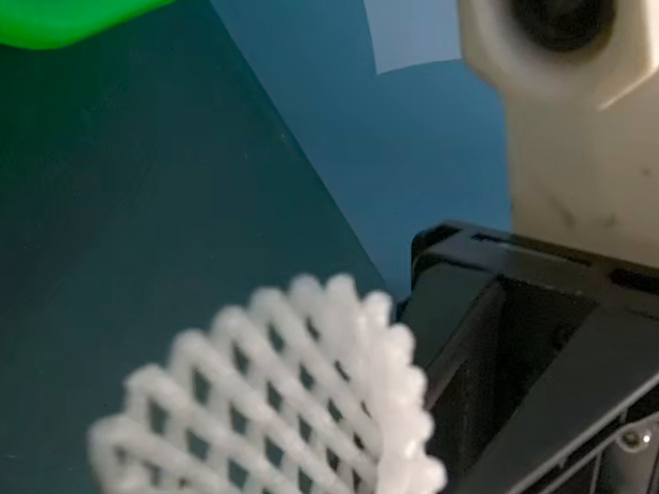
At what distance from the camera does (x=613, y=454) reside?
11.3 cm

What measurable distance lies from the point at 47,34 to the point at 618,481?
18.6 centimetres

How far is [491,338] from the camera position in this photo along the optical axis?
134 mm

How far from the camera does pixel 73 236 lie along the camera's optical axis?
0.289 metres

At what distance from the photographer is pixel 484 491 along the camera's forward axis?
0.101 metres

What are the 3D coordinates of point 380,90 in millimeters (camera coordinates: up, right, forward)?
(119, 46, 548)

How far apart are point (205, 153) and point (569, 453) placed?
1.107 feet

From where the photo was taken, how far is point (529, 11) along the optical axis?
11.2 centimetres

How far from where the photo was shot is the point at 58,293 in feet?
0.873

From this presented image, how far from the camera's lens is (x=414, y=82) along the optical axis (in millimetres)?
541

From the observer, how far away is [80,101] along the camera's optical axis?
332mm

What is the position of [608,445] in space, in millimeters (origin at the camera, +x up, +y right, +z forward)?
(-37, 56, 111)

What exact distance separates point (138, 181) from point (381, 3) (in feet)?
0.894

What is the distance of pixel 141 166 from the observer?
0.348 meters

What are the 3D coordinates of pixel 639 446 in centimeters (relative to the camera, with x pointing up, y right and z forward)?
(-3.8, 6.4, 11.2)

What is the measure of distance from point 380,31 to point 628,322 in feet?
1.466

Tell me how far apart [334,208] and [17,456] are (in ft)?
1.179

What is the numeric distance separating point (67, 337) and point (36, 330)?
13mm
